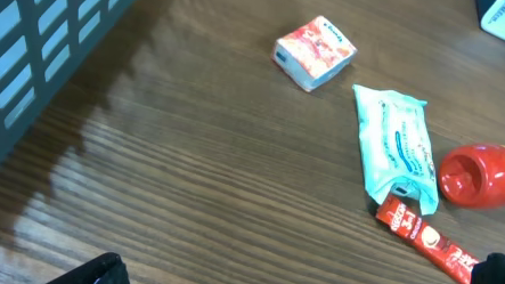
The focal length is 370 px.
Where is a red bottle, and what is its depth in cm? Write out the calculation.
Pixel: (494, 175)
Edge pixels: (500, 146), (500, 205)
Span in pixels = 205 − 146 = 59 px
True span ≈ 5.3 cm
Depth = focal length × true span / span in pixels = 370 × 5.3 / 59 = 33.2 cm
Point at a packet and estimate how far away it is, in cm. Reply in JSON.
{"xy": [392, 128], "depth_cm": 33.6}
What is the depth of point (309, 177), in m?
0.32
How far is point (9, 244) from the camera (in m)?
0.22
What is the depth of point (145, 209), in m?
0.26
